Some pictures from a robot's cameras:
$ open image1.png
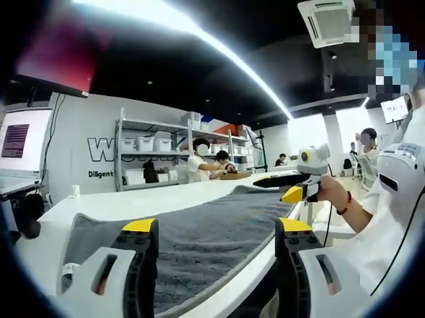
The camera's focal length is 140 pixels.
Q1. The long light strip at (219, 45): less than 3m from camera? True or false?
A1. true

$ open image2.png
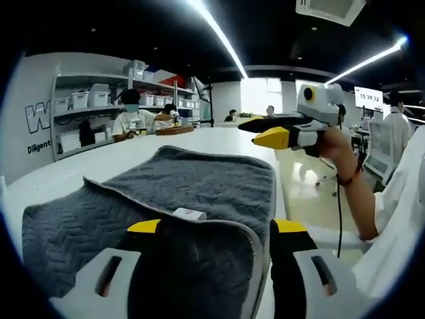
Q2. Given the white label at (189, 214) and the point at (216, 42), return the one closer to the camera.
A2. Going with the white label at (189, 214).

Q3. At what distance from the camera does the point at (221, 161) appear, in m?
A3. Around 0.36m.

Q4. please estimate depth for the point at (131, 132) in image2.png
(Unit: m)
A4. Somewhere near 1.19m.

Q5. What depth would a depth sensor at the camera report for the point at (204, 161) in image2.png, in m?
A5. Looks like 0.37m.

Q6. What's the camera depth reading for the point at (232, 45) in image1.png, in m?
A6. About 1.79m from the camera.

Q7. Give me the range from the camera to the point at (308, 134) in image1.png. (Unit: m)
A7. The camera is 4.54m from the point at (308, 134) in image1.png.

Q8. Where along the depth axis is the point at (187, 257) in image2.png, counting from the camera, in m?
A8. Looks like 0.09m.

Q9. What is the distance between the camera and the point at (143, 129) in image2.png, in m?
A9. Roughly 1.28m from the viewpoint.

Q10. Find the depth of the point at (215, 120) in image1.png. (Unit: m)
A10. 4.56m or so.

